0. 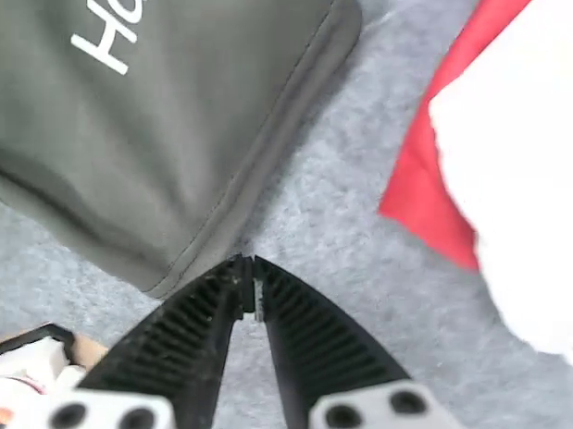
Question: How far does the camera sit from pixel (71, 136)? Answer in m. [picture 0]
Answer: 0.184

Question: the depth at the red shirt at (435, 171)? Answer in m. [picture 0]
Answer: 0.162

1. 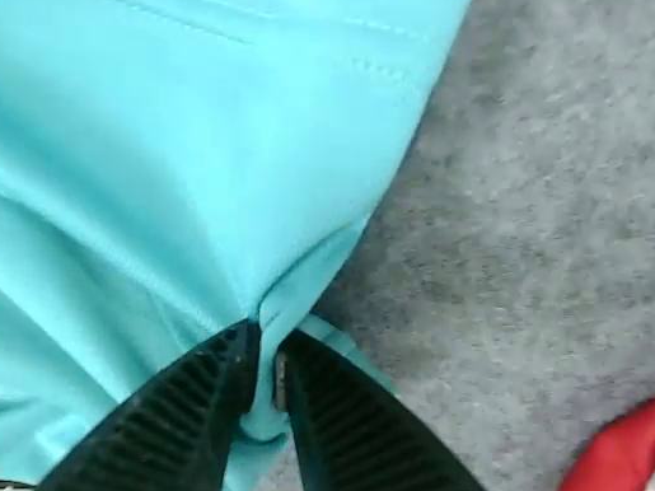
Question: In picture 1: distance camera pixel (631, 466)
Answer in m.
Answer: 0.180

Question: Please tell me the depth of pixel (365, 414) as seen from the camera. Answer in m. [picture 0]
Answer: 0.074

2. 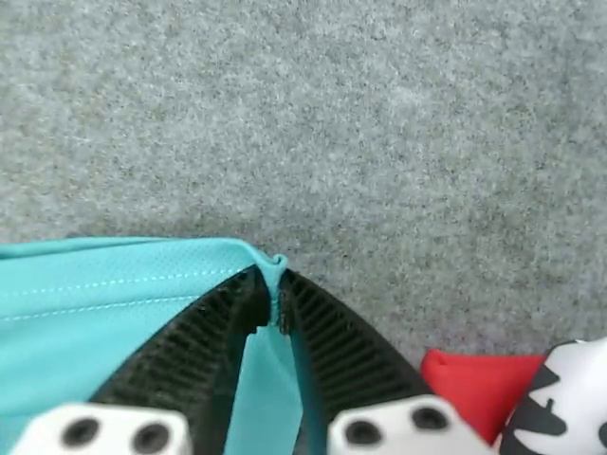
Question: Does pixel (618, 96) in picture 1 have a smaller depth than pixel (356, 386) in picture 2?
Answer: No

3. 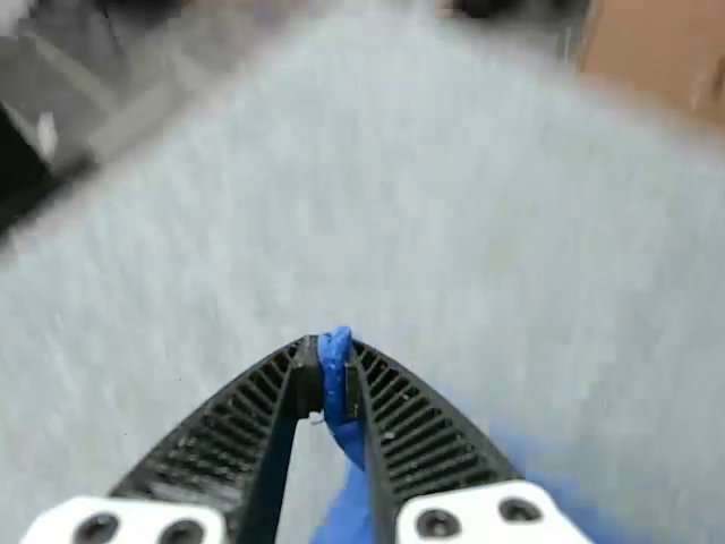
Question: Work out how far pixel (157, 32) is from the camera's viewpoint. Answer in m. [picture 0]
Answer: 0.164

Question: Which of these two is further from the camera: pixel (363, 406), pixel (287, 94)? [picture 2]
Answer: pixel (287, 94)

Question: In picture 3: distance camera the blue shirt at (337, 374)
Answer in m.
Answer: 0.123

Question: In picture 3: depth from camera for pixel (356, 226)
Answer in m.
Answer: 0.389

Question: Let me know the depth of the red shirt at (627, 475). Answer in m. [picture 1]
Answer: 0.179

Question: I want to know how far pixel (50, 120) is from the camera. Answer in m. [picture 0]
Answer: 0.181

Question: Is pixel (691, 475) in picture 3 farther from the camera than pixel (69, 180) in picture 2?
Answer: Yes

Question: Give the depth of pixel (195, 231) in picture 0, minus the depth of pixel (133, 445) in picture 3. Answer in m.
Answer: -0.120

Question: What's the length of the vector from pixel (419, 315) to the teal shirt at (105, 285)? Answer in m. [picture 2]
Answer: 0.110

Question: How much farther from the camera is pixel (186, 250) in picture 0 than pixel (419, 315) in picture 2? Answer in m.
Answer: 0.053

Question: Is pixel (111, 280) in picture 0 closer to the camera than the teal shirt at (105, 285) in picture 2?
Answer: No

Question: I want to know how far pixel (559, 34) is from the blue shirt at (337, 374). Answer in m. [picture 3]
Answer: 1.409

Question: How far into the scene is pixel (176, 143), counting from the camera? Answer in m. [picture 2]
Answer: 0.158

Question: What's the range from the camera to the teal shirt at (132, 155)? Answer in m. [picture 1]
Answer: 0.143

